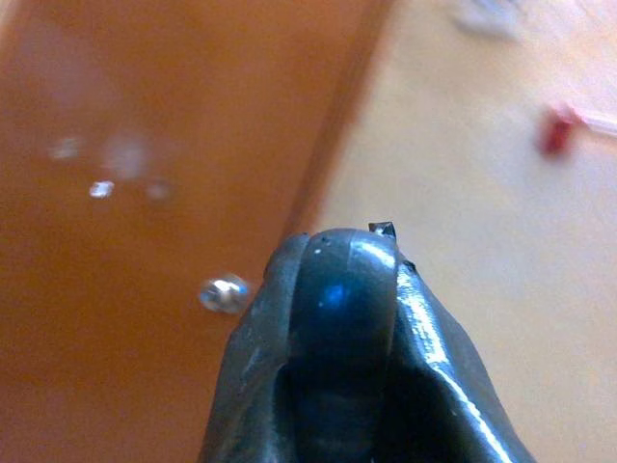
Q: What's the camera depth reading for the spot at (312, 420), in centimetres? Write numbers in words.
A: six centimetres
Q: Report the depth value at the spot at (330, 408). (Unit: centimetres) Write numbers in words.
A: six centimetres
Q: The spot at (312, 420) to the spot at (376, 396), how far, in centimetres? Write numbers in words.
A: one centimetre
Q: From the viewpoint of this shot, is the spot at (332, 234) under 3 centimetres away?
A: nope
Q: Could you estimate how far the spot at (475, 378) is from the camera, in centimetres? Write numbers in words.
A: six centimetres
Q: Give the depth of the spot at (377, 313) relative to the camera. (Unit: centimetres) Write numbers in words.
A: six centimetres
Q: Range to the spot at (376, 396), in centimetres? Write numbers in words.
A: six centimetres
